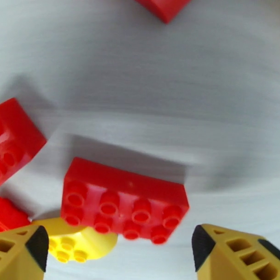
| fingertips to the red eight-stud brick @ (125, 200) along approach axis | 1.0 cm |
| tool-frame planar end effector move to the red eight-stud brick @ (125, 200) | left by 0.1 cm; up by 1.9 cm |
